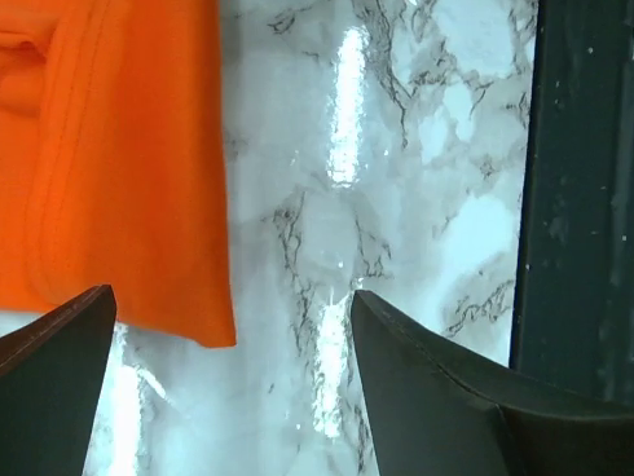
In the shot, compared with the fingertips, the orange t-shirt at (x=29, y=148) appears higher.
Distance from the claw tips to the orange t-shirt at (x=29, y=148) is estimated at 0.125 meters.
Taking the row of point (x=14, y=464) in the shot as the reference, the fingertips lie above it.
